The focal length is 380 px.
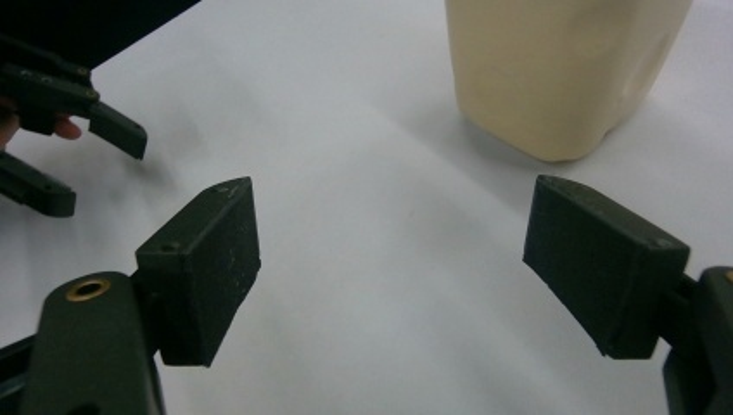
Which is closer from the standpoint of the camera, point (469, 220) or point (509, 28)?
point (509, 28)

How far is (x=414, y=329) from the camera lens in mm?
175

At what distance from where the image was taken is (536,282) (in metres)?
0.17

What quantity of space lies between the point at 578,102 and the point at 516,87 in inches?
1.05

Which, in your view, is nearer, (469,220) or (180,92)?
(469,220)

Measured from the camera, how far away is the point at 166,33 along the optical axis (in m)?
0.42

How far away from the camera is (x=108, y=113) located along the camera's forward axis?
0.25 m

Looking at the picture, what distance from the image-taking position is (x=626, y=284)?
2.87 inches

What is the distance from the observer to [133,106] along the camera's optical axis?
13.88 inches

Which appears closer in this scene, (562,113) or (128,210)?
(562,113)

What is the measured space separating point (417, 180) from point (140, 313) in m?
0.17

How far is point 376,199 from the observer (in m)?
0.22

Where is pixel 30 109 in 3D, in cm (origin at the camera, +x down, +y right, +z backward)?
(-6.4, -22.2, -24.6)

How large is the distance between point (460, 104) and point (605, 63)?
0.08 m

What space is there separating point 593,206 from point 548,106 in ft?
0.32

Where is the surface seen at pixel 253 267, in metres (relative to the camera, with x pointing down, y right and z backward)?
(0.016, -0.029, -0.098)

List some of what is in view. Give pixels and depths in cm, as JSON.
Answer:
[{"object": "cup", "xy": [560, 71], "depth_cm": 14.8}]

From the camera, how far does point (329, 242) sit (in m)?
0.21
